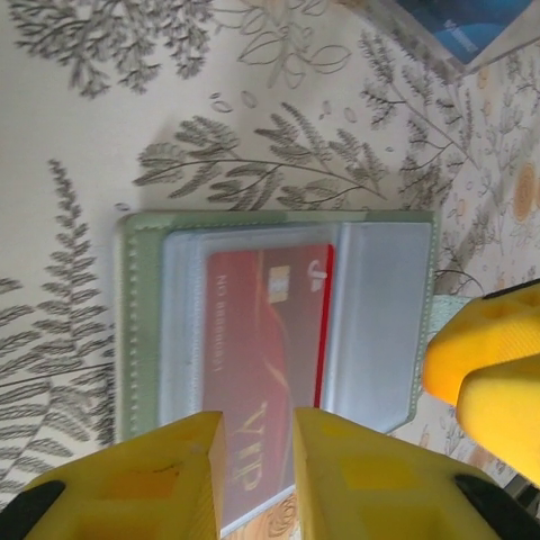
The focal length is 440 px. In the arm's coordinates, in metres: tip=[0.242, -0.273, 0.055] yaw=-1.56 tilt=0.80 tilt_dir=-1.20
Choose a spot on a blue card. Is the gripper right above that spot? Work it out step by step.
Blue card: at (473, 20)
Spot straight below the gripper: (183, 388)
Error right in the picture ≈ 0.125 m
Error up in the picture ≈ 0.111 m
Picture right, in the arm's axes = (cos(yaw), sin(yaw)) = (cos(-1.56), sin(-1.56)) = (0.011, -1.000)
Picture up, in the arm's axes = (-sin(yaw), cos(yaw)) = (1.000, 0.011)
Move = error right × picture right + error up × picture up = 0.125 × (0.011, -1.000) + 0.111 × (1.000, 0.011) = (0.112, -0.124) m
Goal = tip + move = (0.242, -0.273) + (0.112, -0.124) = (0.354, -0.397) m
Length of the move = √(0.112² + (-0.124)²) = 0.167 m
Lined up (within 0.02 m)? 0.167 ≥ 0.02, so no
